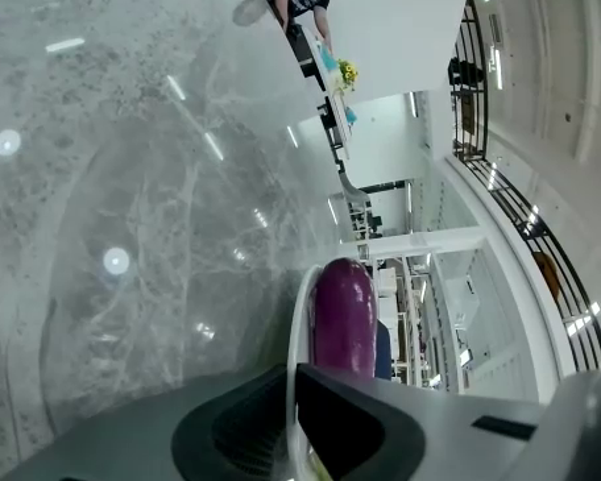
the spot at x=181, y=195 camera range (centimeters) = 8
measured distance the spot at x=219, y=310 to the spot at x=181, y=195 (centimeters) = 6
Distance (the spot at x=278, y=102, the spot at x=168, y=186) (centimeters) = 19
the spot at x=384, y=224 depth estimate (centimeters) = 585
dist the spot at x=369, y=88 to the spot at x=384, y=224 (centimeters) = 428
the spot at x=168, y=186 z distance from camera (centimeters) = 7
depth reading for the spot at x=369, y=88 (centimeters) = 215
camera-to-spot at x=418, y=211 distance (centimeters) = 529
